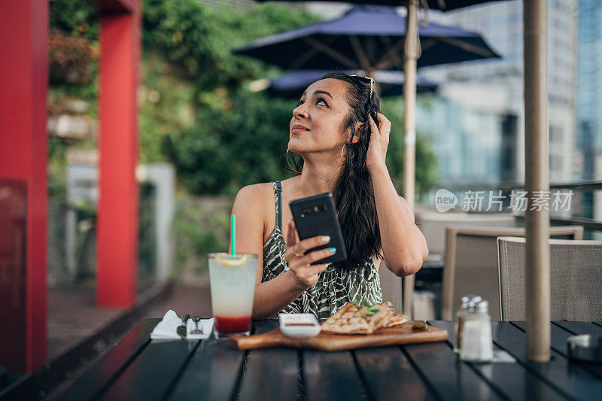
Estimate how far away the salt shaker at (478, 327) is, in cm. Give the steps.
Edge pixels: (475, 302), (478, 362)
Actual span ≈ 11.3 cm
Apparent span = sqrt((478 - 475)^2 + (362 - 302)^2) = 60 px
Focal length ≈ 540 px
Distance = focal length * actual span / apparent span = 540 * 11.3 / 60 = 101.7 cm
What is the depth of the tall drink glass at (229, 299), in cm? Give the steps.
Edge pixels: (227, 253), (227, 336)
Actual span ≈ 16.9 cm
Apparent span = 336 - 253 = 83 px
Distance = focal length * actual span / apparent span = 540 * 16.9 / 83 = 110.0 cm
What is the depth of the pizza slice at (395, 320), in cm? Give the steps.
Edge pixels: (385, 325), (408, 318)
Actual span ≈ 5.4 cm
Apparent span = sqrt((408 - 385)^2 + (325 - 318)^2) = 24 px
Distance = focal length * actual span / apparent span = 540 * 5.4 / 24 = 121.5 cm
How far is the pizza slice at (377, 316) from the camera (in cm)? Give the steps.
Edge pixels: (362, 318), (392, 308)
Actual span ≈ 6.9 cm
Apparent span = sqrt((392 - 362)^2 + (318 - 308)^2) = 32 px
Distance = focal length * actual span / apparent span = 540 * 6.9 / 32 = 116.4 cm
